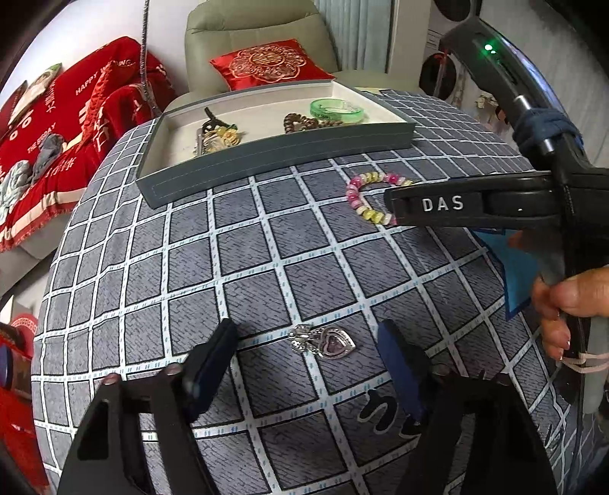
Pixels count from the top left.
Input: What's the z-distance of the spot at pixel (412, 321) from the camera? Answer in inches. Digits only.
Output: 4.9
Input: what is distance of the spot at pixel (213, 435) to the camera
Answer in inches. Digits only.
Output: 3.4
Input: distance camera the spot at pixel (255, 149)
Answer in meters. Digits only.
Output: 0.177
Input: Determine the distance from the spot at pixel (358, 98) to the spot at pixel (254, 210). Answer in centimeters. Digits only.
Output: 26.0
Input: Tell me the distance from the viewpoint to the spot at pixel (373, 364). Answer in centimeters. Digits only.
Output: 11.0
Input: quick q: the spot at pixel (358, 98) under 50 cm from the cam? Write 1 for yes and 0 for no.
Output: 1
